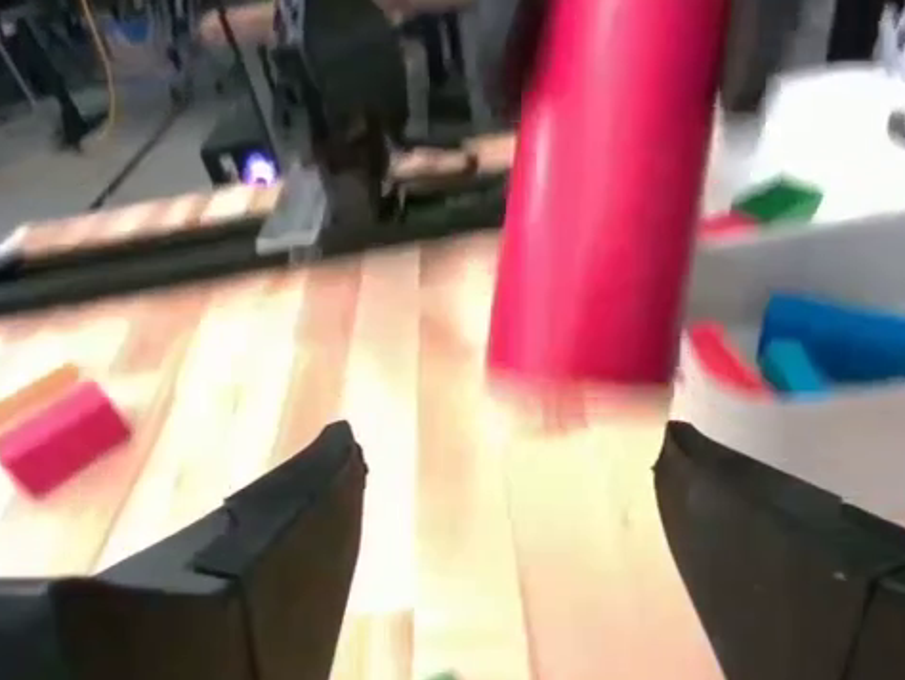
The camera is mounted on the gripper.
Cam view up-or-down from the tool axis for the small green plastic toy brick at <785, 201> = Up.
the red block at <60, 440> separation from fingertips = 323 millimetres.
L/R of the small green plastic toy brick at <785, 201> w.r.t. gripper = Right.
forward fingertip travel left to the small green plastic toy brick at <785, 201> = 303 millimetres.
